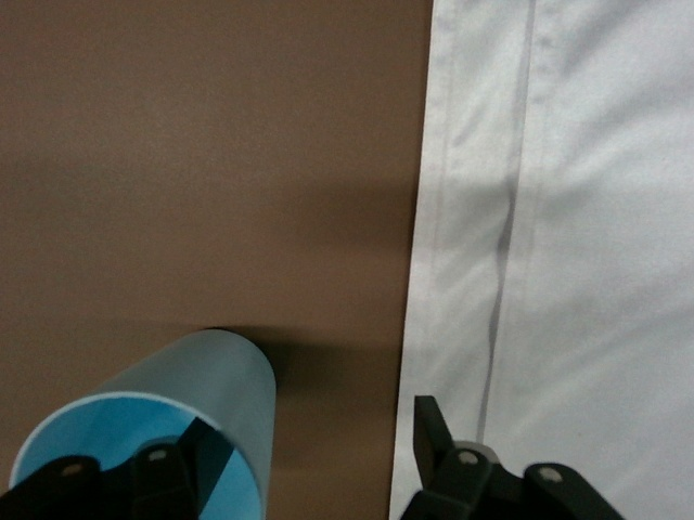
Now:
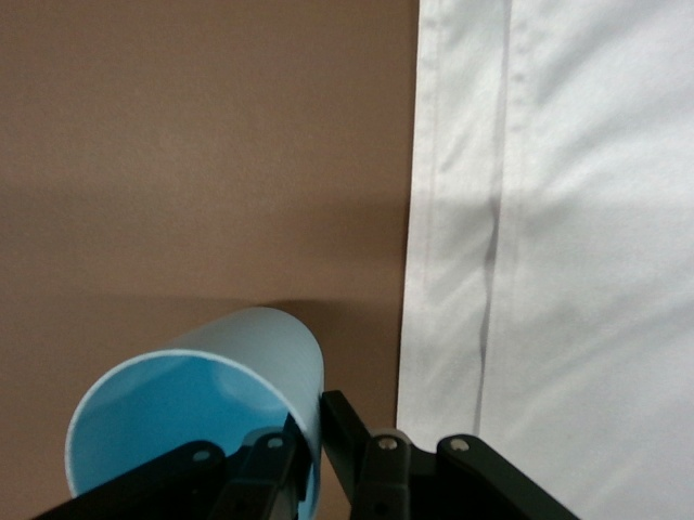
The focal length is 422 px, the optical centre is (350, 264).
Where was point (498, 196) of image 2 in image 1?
[515, 175]
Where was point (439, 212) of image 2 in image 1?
[450, 191]
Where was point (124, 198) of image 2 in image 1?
[105, 167]
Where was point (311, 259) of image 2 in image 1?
[310, 239]
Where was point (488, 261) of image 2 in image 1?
[501, 246]
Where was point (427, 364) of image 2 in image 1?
[432, 354]
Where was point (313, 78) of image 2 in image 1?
[316, 37]
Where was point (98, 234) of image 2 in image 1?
[76, 206]
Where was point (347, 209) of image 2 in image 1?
[350, 185]
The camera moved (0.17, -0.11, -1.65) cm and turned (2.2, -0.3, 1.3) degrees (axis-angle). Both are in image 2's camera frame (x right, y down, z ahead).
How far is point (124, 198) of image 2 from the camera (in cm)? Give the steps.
Match in image 1: (105, 167)
Lens distortion: small
With the camera's turn undone = (105, 167) rotated by (-2.2, 0.3, -1.3) degrees = (108, 190)
Disparity in x = 108 − 124 = -16 px
Pixels from centre = 108 − 350 = -242 px
Depth = (focal length × move right − pixels from centre × move ahead) / disparity = (422 × 0.17 − (-242) × (-1.65)) / (-16) = (71.74 − 399.3) / (-16) = -327.56 / (-16) = 20.5 cm
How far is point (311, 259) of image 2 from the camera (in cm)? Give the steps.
Match in image 1: (310, 239)
Lens distortion: small
With the camera's turn undone = (310, 239) rotated by (-2.2, 0.3, -1.3) degrees = (312, 256)
Disparity in y = 256 − 259 = -3 px, too small to triangulate
Depth ≈ 20.9 cm
